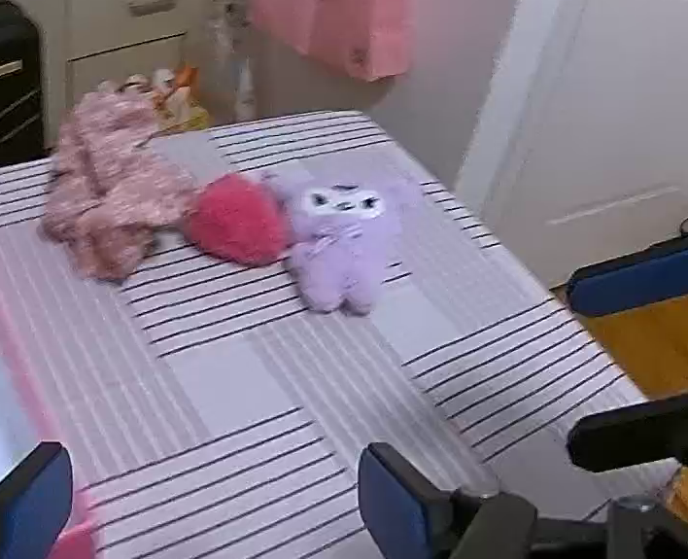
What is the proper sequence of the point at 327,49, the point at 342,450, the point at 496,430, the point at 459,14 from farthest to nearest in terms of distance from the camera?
the point at 327,49, the point at 459,14, the point at 496,430, the point at 342,450

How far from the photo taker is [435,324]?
18.16 inches

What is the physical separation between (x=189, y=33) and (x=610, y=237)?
3.324ft

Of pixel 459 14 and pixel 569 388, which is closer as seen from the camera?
pixel 569 388

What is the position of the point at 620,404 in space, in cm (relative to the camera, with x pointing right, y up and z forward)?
(18.5, -8.0, 45.0)

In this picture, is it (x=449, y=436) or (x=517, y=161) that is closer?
(x=449, y=436)

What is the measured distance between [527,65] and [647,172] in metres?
0.60

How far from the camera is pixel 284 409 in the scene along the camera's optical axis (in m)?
0.38

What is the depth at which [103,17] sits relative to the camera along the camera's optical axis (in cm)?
123.9

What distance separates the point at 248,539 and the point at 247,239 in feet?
0.62

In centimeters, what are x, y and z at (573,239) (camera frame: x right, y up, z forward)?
(48.4, 8.3, 146.8)

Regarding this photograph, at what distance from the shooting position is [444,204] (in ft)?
1.84

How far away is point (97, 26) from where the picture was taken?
1241mm

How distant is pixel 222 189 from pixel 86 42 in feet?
3.19

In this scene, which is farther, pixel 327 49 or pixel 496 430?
pixel 327 49

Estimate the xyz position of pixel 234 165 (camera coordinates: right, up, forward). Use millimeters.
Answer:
(-81, 85, 535)

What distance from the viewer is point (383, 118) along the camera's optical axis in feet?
3.87

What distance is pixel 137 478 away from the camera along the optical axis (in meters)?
0.33

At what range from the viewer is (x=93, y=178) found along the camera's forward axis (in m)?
0.41

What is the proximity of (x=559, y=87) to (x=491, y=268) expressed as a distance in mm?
679

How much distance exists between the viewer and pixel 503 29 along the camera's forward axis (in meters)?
0.94

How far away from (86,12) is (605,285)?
1.22 metres

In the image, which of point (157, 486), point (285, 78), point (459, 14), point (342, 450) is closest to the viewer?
point (157, 486)
